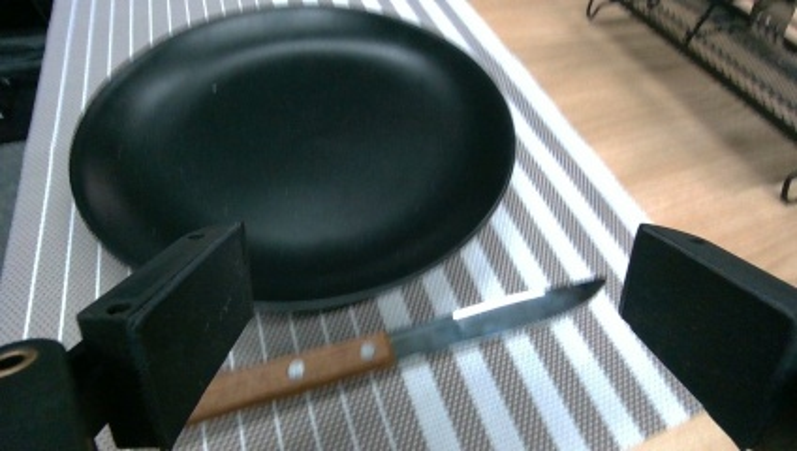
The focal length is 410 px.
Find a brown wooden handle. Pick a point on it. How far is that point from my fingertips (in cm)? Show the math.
Where the fingertips would meet: pixel (433, 252), depth ≈ 11.4 cm
Brown wooden handle: pixel (286, 376), depth ≈ 15.0 cm
Forward = object depth − fingertip depth = 15.0 − 11.4 = 3.6 cm
Right of the fingertips ≈ -5.1 cm
Down from the fingertips ≈ 4.8 cm
Straight-line distance = √(forward² + right² + down²) = √(3.6² + (-5.1)² + 4.8²) = 7.9 cm
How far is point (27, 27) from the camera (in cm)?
113.7
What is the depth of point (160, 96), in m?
0.227
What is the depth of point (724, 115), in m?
0.267
